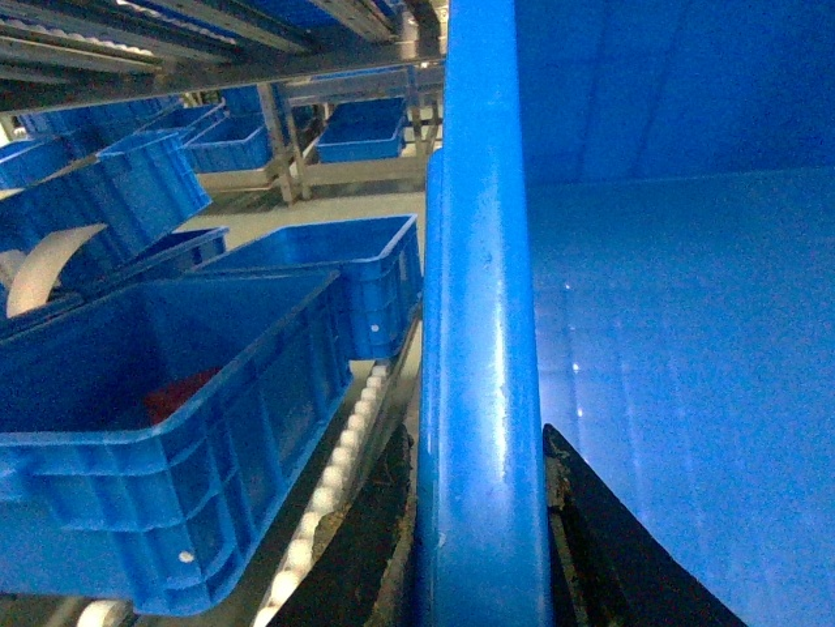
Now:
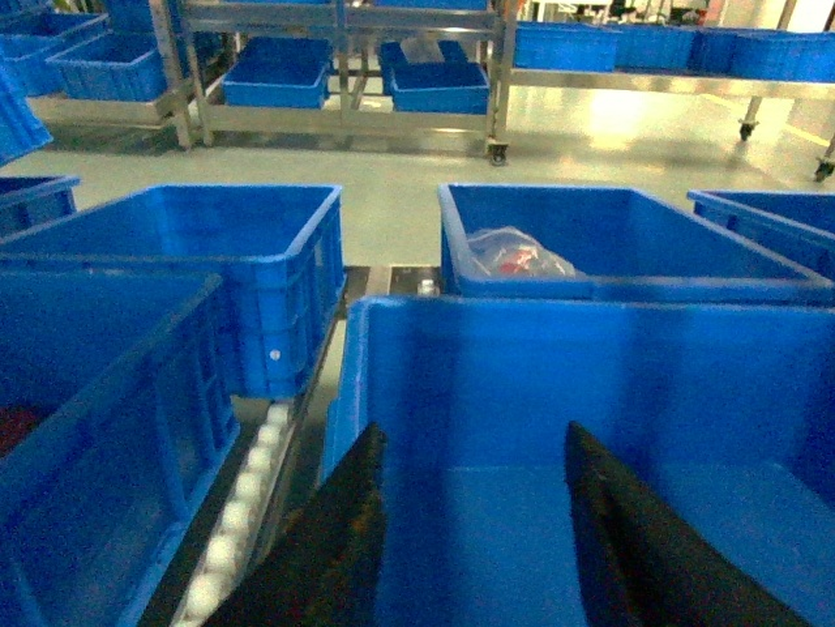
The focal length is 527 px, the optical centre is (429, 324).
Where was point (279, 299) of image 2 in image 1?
[377, 288]
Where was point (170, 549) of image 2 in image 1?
[319, 433]
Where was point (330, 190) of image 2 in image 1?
[408, 217]
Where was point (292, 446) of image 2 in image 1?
[390, 389]
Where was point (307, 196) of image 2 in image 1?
[391, 224]
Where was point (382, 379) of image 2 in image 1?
hidden
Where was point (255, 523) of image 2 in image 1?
[368, 426]
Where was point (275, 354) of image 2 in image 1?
[375, 327]
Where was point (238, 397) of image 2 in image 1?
[351, 360]
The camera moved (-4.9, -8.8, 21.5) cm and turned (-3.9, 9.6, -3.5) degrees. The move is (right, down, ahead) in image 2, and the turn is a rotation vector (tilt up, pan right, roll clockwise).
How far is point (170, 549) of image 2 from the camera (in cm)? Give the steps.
Match in image 1: (319, 433)
Lens distortion: small
Corrected for the turn = (319, 433) rotated by (3.9, -9.6, 3.5) degrees = (219, 391)
Disparity in y = 391 - 549 = -158 px
Pixels from centre = 391 - 324 = 67 px
Depth = (focal length · move down - pixels from centre · move ahead) / disparity = (527 · (-8.8) - 67 · 21.5) / (-158) = (-4637.6 - 1440.5) / (-158) = -6078.1 / (-158) = 38.5 cm
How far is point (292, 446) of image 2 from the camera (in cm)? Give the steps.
Match in image 1: (390, 389)
Lens distortion: small
Corrected for the turn = (390, 389) rotated by (3.9, -9.6, 3.5) degrees = (297, 349)
Disparity in y = 349 - 446 = -97 px
Pixels from centre = 349 - 324 = 25 px
Depth = (focal length · move down - pixels from centre · move ahead) / disparity = (527 · (-8.8) - 25 · 21.5) / (-97) = (-4637.6 - 537.5) / (-97) = -5175.1 / (-97) = 53.4 cm
